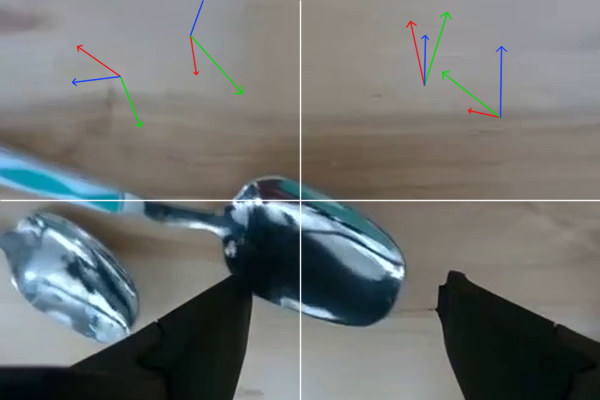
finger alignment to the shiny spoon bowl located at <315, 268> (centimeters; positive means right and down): [-0.9, -0.4]
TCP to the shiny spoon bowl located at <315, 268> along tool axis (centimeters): 0.6
